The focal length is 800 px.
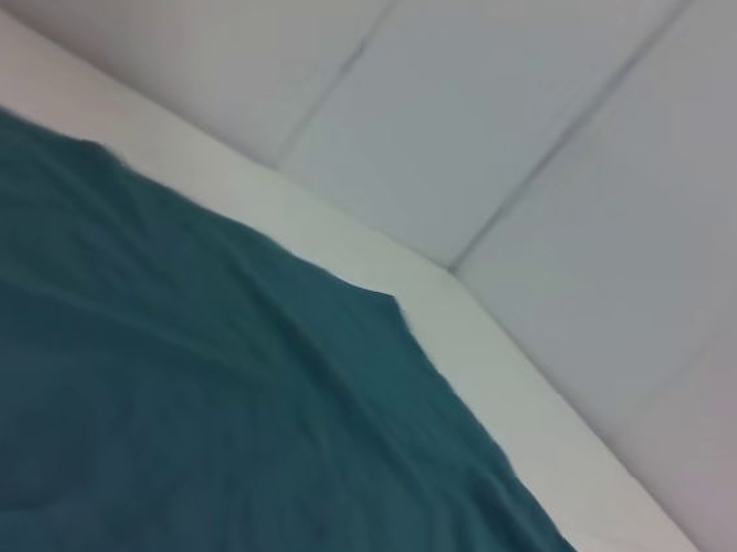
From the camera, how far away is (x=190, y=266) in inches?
22.45

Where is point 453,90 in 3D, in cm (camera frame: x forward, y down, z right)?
(109.1, -25.1, 11.5)

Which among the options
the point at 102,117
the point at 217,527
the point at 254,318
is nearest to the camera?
the point at 217,527

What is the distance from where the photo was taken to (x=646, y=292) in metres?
1.042

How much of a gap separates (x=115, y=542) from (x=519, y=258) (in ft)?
3.188

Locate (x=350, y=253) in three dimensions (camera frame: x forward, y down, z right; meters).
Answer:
(0.934, -0.027, -0.022)

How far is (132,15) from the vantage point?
86.8cm

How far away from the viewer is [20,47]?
74.3 centimetres

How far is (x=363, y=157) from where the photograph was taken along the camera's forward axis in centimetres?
108.7

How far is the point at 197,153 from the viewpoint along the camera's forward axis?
2.784ft

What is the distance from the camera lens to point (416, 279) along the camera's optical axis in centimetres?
106.6

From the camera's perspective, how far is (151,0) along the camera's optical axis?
0.868 meters

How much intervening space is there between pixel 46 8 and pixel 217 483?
643mm

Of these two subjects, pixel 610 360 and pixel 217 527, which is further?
pixel 610 360

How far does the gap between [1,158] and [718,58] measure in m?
0.931

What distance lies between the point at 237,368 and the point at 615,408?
67.0 cm

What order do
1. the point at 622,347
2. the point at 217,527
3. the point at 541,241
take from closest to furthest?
the point at 217,527
the point at 622,347
the point at 541,241

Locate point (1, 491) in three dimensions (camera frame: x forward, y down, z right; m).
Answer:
(0.282, 0.076, -0.129)

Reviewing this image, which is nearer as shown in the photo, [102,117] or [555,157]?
[102,117]

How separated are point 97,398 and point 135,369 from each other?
43 mm

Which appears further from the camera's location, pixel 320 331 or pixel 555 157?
pixel 555 157

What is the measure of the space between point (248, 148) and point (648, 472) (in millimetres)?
629

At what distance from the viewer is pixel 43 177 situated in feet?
1.744
